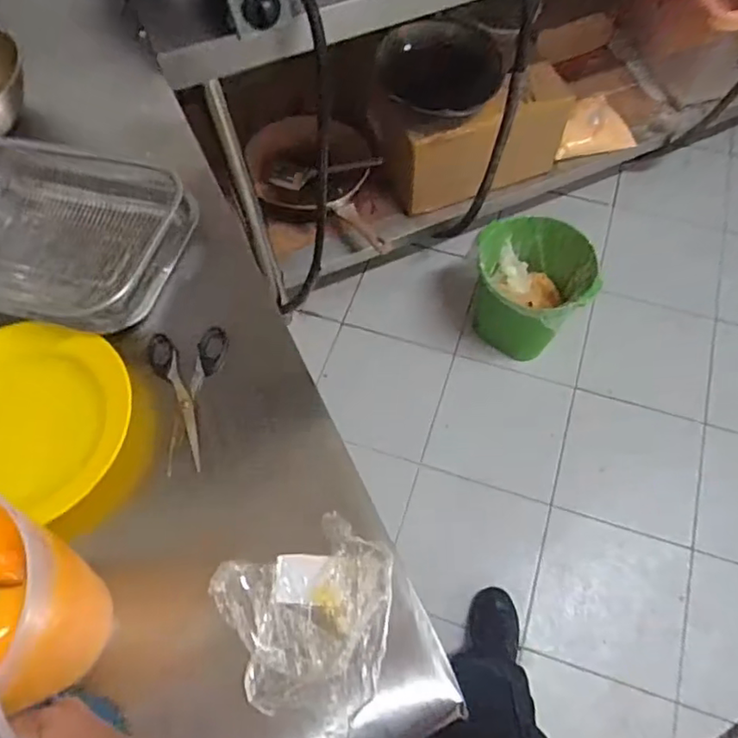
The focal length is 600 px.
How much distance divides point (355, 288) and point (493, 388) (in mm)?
443

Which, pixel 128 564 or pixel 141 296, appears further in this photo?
pixel 141 296

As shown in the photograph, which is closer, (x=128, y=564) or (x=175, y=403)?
(x=128, y=564)

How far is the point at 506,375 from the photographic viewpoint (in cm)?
145.3

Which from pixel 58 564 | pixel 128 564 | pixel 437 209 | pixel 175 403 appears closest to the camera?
pixel 58 564

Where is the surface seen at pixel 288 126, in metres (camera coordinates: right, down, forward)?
(-0.200, -0.601, 1.486)

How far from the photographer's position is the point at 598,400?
1493 millimetres

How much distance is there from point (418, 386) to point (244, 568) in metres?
0.973

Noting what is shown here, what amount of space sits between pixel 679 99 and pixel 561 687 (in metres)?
1.402

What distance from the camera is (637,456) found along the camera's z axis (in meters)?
1.386

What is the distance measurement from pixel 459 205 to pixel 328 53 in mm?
463

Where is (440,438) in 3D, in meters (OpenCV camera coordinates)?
(0.169, 0.163, 1.407)

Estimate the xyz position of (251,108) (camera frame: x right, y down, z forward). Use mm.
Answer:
(-290, -644, 1479)

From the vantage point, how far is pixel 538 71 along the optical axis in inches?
61.37

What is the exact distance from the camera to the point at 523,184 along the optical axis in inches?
60.37

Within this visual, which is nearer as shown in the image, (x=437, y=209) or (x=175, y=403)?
(x=175, y=403)

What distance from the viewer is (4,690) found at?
34.3cm

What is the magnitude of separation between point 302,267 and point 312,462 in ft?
3.015

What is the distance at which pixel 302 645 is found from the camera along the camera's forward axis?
19.19 inches

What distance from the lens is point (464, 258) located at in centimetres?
145.4

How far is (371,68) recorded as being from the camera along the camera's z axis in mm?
1353

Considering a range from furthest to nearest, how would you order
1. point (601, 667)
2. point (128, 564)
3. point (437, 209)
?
point (437, 209), point (601, 667), point (128, 564)

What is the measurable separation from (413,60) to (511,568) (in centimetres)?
110.2
